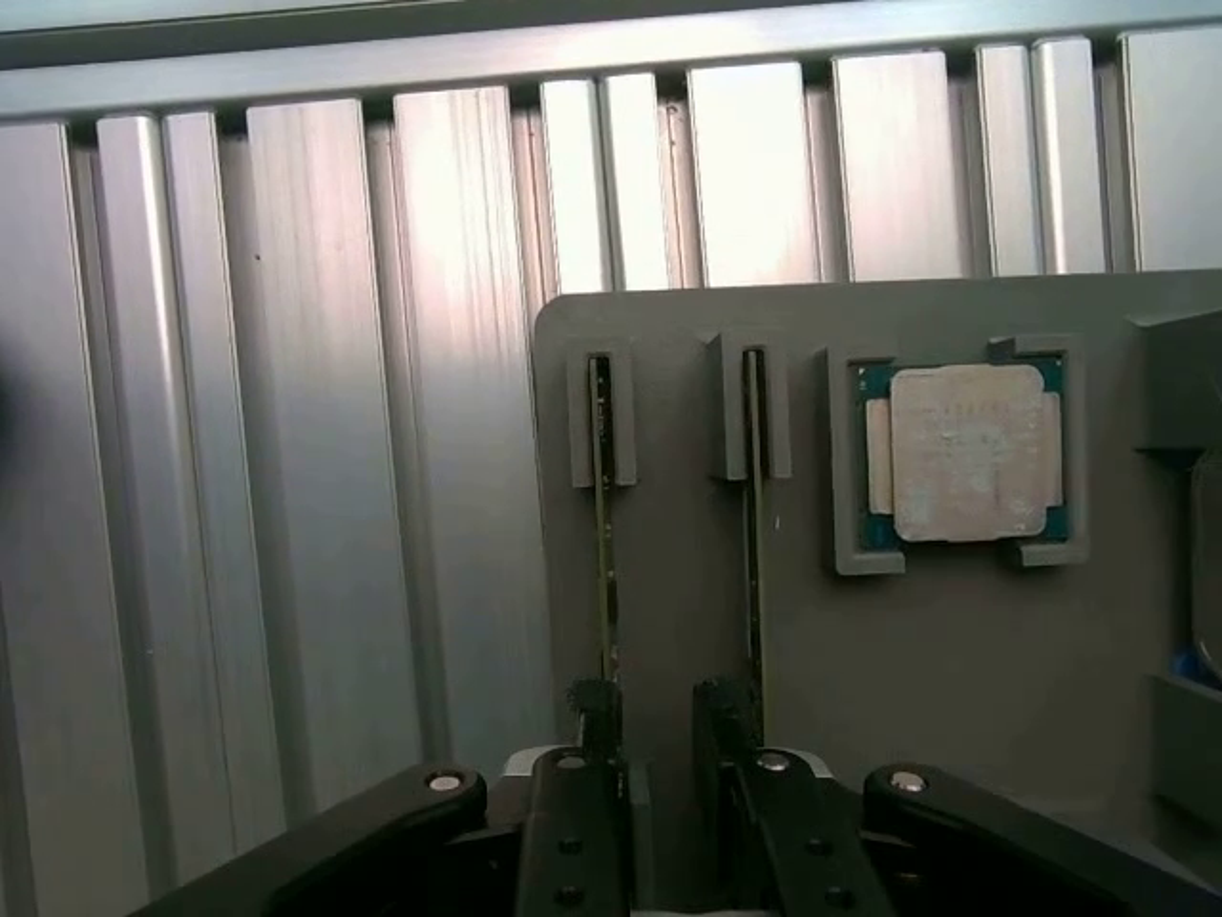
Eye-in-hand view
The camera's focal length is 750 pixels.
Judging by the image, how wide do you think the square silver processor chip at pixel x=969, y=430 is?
Approximately 3.9 centimetres.
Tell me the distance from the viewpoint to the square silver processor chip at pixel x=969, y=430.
That's 18.4 centimetres.
